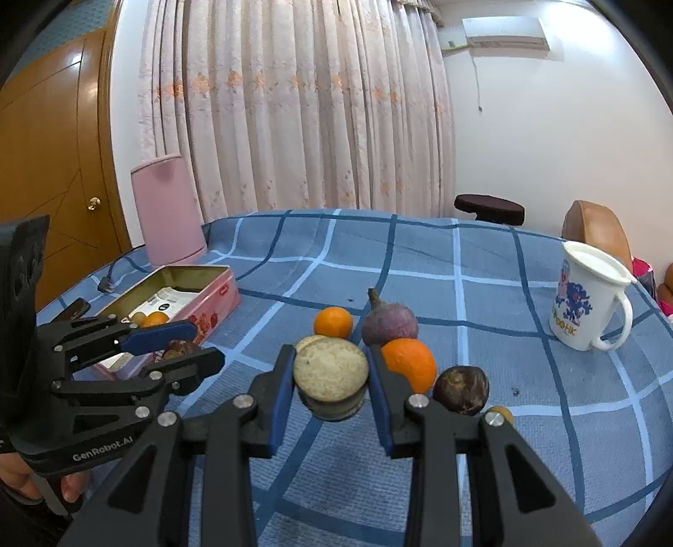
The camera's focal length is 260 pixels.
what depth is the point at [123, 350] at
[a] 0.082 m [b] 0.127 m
[b]

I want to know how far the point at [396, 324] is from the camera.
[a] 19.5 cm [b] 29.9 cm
[a]

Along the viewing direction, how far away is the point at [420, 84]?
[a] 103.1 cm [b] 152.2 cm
[b]

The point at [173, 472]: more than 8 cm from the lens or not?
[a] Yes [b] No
[b]

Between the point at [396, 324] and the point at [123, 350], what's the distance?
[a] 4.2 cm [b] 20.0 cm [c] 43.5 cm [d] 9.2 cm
[b]

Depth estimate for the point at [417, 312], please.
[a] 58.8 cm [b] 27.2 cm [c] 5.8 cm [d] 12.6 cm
[b]

